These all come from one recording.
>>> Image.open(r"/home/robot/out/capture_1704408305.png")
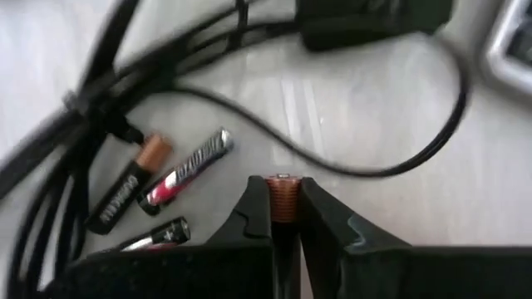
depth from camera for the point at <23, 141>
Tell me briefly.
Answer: Maybe 10.8 cm.
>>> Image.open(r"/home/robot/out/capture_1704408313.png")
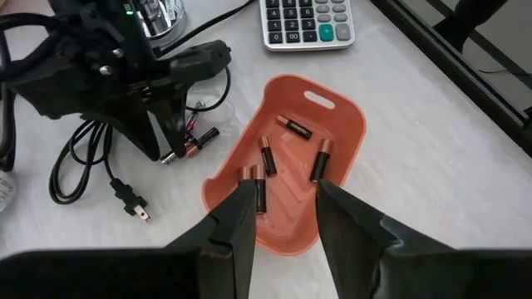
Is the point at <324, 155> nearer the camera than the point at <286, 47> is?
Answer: Yes
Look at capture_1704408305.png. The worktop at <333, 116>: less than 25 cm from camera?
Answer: Yes
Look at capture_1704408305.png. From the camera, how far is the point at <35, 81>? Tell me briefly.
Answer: Roughly 10.9 cm from the viewpoint.
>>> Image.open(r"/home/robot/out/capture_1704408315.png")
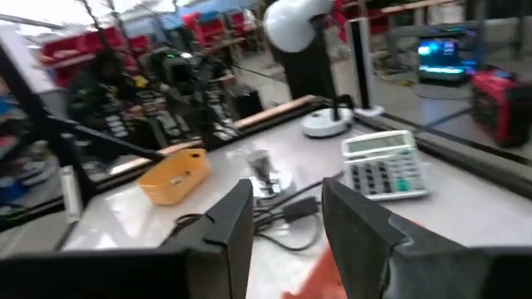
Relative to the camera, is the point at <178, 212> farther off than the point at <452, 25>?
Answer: No
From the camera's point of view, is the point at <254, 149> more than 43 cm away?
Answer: Yes
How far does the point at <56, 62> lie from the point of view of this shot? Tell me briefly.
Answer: Roughly 301.8 cm.
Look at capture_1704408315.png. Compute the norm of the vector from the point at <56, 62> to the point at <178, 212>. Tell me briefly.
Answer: approx 348.6 cm
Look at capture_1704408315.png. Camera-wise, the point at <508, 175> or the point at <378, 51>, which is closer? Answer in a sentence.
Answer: The point at <508, 175> sits closer.
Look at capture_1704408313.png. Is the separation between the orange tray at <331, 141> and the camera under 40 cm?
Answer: Yes
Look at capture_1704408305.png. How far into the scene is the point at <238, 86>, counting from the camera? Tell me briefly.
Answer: Somewhere near 11.9 cm.
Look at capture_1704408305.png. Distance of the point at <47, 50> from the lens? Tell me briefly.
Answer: Close to 10.9 cm.
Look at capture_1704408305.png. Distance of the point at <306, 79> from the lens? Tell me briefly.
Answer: Maybe 12.3 cm.
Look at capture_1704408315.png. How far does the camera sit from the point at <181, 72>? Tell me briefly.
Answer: Maybe 58.7 cm.
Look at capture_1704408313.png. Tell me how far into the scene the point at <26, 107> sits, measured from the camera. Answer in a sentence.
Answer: It's about 31.4 cm away.
